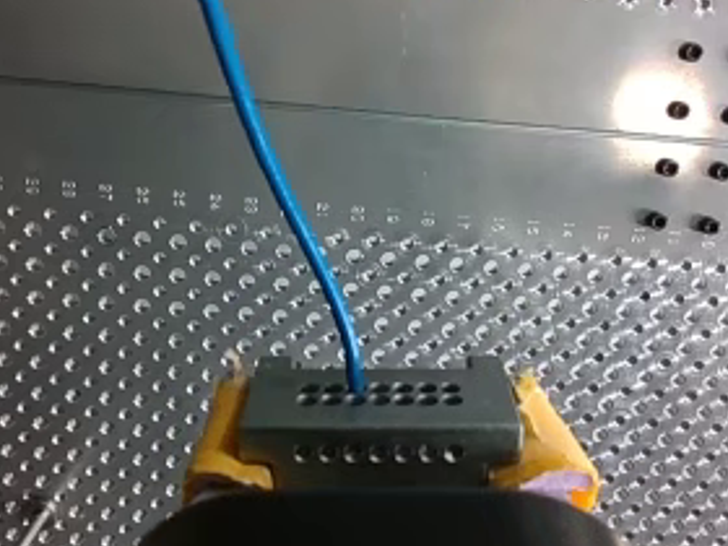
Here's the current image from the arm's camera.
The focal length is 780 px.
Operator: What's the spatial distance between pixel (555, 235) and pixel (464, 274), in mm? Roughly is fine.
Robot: 56 mm
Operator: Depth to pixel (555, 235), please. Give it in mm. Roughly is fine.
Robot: 444 mm
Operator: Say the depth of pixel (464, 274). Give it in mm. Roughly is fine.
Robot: 450 mm
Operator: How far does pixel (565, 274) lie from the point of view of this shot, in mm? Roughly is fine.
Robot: 452 mm
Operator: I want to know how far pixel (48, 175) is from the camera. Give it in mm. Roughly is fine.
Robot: 434 mm
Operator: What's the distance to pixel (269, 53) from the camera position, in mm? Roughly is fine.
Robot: 416 mm
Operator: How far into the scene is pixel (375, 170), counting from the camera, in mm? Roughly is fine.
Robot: 433 mm
